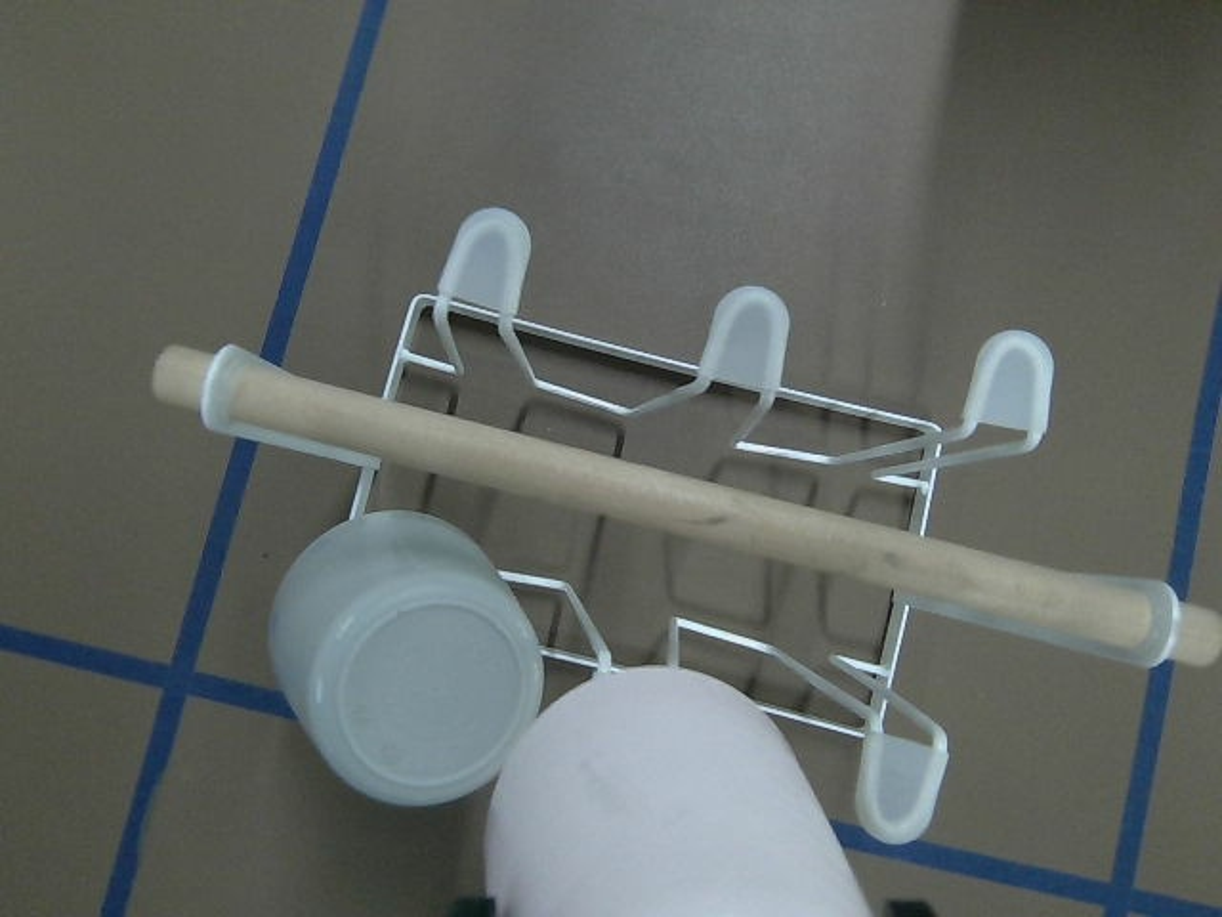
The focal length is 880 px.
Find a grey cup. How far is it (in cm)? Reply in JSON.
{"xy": [413, 679], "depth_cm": 21.1}
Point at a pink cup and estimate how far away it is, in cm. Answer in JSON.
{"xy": [671, 801], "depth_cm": 14.2}
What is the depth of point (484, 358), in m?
0.375
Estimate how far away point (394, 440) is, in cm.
20.1
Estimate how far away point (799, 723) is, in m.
0.368
